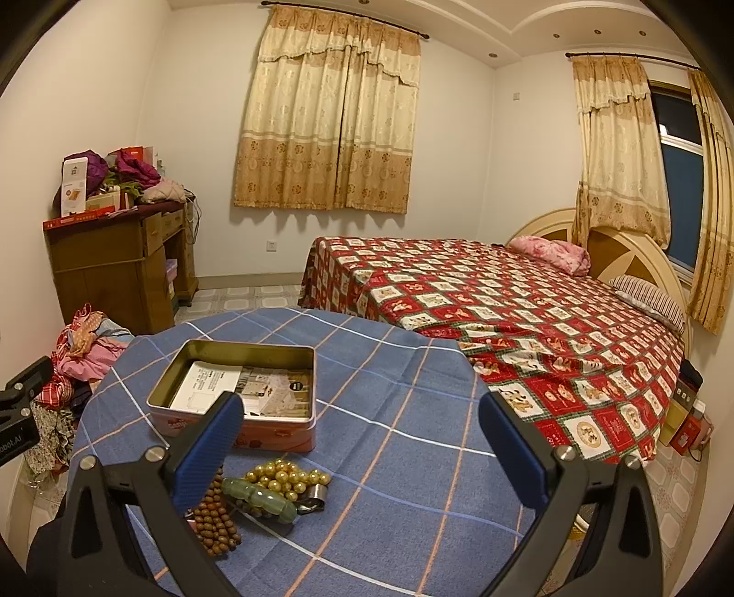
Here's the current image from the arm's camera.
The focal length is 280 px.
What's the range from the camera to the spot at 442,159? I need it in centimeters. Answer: 240 centimetres
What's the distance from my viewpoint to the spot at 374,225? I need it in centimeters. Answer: 251 centimetres
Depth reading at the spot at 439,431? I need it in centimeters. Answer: 32 centimetres
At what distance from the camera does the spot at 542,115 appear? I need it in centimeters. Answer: 173 centimetres
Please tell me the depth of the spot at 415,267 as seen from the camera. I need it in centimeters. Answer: 109 centimetres
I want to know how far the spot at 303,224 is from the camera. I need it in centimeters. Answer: 229 centimetres
